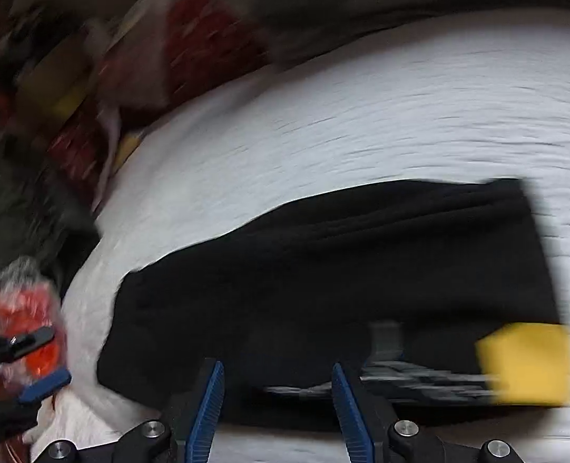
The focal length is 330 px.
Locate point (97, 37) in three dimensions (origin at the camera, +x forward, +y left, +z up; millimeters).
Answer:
(729, 545, 616)

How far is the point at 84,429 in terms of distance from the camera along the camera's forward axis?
1.176ft

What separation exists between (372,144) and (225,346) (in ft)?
0.629

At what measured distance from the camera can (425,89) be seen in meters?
0.252

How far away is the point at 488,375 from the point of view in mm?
113

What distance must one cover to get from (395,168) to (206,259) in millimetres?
156

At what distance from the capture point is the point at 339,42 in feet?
1.302

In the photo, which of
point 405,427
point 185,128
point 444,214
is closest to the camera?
point 405,427

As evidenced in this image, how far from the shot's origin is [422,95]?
249 mm

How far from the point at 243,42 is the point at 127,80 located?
1.004 feet

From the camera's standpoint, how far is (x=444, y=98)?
233 millimetres

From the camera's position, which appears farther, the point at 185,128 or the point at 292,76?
the point at 185,128

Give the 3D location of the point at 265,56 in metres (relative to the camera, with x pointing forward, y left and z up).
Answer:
(0.560, 0.034, 0.340)

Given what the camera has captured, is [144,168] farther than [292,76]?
Yes

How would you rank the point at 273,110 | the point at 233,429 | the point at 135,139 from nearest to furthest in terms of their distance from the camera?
the point at 233,429, the point at 273,110, the point at 135,139

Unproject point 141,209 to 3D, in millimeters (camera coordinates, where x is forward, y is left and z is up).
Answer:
(461, 217, 39)

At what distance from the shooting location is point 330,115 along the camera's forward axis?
0.306 meters

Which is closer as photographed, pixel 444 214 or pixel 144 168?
pixel 444 214

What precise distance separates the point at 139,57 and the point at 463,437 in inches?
31.83

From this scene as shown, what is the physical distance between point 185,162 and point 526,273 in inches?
17.08

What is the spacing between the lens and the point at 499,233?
0.476 ft

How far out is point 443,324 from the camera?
143 millimetres

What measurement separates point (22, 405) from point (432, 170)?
42.9 centimetres
